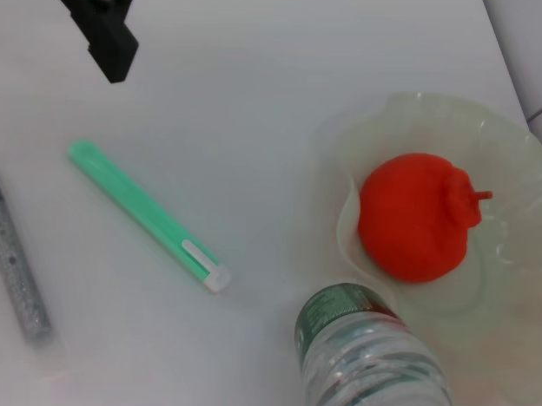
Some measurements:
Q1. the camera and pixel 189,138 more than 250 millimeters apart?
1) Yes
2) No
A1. 1) Yes

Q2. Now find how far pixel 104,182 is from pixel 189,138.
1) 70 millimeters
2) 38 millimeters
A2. 1) 70 millimeters

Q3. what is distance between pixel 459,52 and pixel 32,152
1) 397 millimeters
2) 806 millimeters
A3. 1) 397 millimeters

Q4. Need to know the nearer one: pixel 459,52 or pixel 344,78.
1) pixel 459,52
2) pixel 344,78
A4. 2) pixel 344,78

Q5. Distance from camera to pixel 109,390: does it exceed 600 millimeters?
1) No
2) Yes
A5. 1) No

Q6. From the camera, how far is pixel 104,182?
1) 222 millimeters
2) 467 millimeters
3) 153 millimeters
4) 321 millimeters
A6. 4) 321 millimeters

